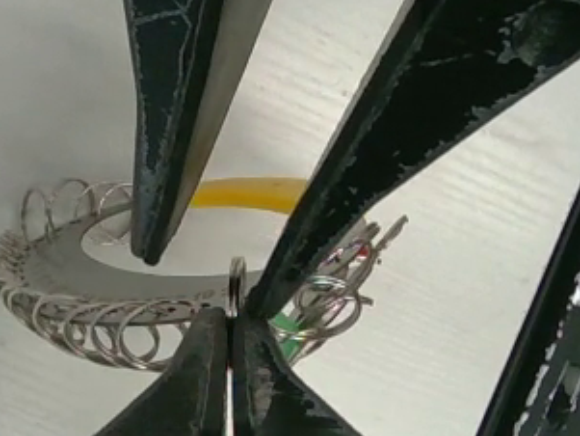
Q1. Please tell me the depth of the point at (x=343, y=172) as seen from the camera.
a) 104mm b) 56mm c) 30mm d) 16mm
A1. a)

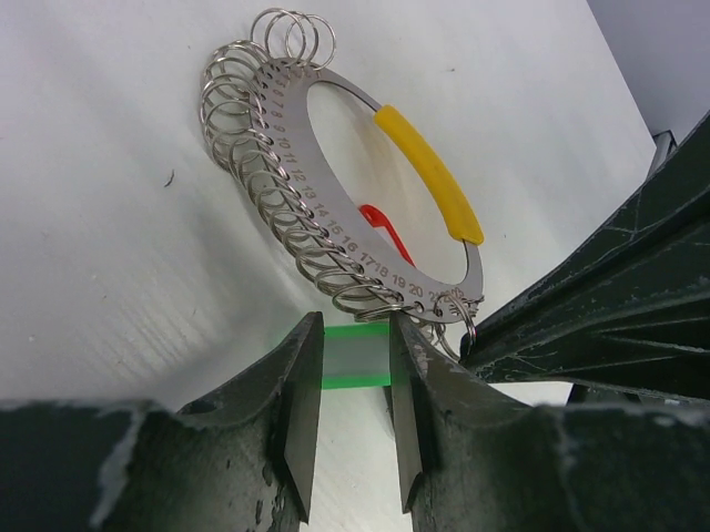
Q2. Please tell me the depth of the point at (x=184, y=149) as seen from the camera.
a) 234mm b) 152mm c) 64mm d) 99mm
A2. b)

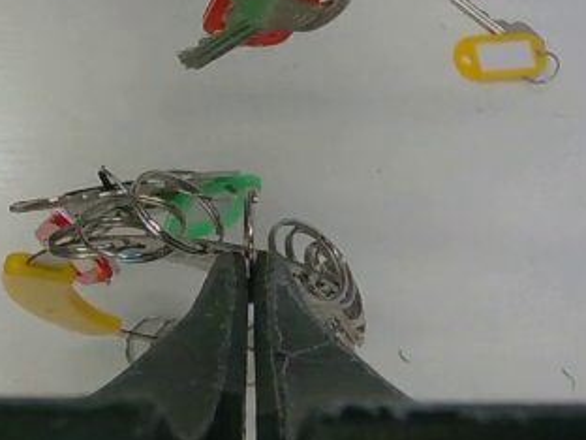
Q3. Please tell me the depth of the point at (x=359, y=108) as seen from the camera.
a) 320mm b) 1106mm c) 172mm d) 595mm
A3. a)

